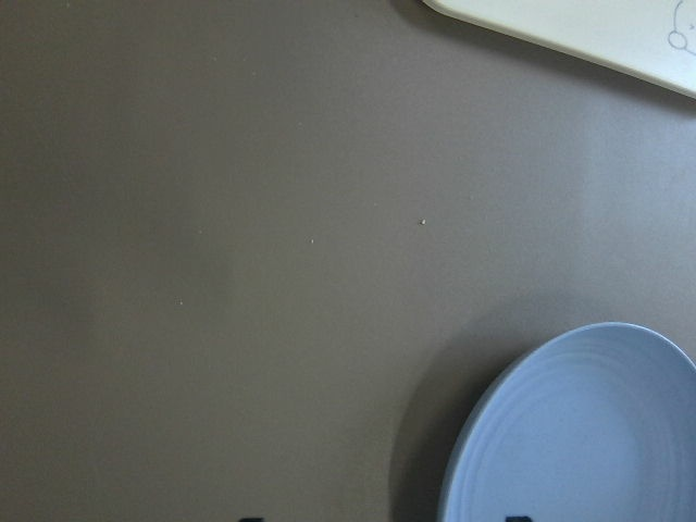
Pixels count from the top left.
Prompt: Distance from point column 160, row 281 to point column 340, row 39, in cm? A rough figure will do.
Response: 16 centimetres.

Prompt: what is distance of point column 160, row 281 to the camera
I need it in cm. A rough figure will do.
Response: 24 centimetres.

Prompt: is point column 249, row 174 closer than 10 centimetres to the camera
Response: No.

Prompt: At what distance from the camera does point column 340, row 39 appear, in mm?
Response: 269 millimetres.

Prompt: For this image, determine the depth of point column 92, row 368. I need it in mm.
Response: 227 millimetres.

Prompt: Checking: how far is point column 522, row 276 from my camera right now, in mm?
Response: 314 millimetres.

